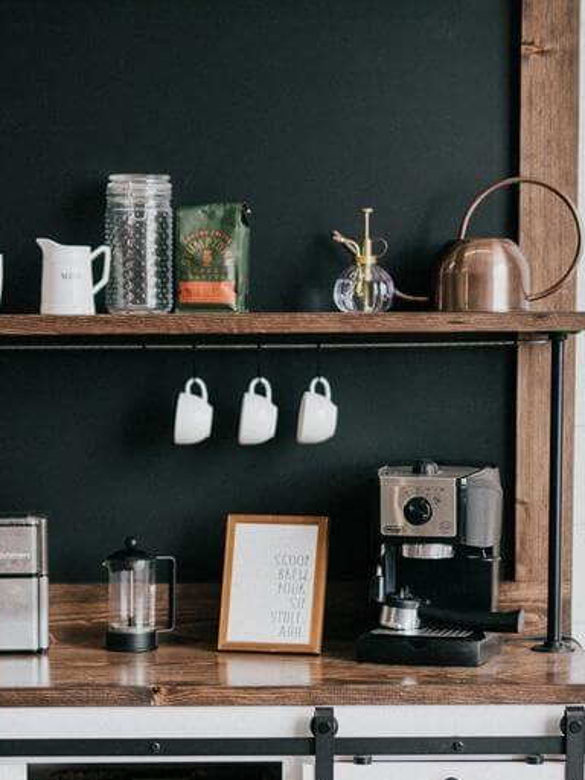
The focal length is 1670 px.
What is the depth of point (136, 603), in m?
2.729
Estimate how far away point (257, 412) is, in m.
2.828
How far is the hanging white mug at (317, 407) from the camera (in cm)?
280.9
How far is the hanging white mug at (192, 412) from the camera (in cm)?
282.6
